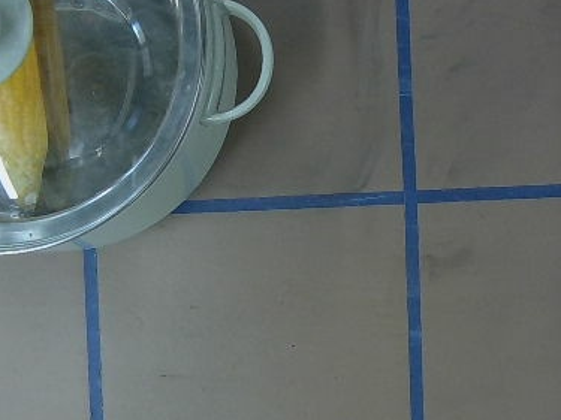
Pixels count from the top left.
- Looking at this photo, what's the depth of pixel column 150, row 196 in mm? A rough figure will do. Tell me briefly.
- Roughly 435 mm from the viewpoint.
- Going by depth from the camera, is pixel column 23, row 35 the nearer one relative to pixel column 343, row 130?
- Yes.
- Distance from camera to pixel column 301, row 359: does it exceed 900 mm?
- No.
- Depth estimate for pixel column 216, row 199, please. [mm] A rough figure will do. Tell me briefly.
- Roughly 524 mm from the viewpoint.
- What's the distance to pixel column 436, row 115 from the camera position in mm? A rough figure will do. Tell me briefly.
- Maybe 513 mm.
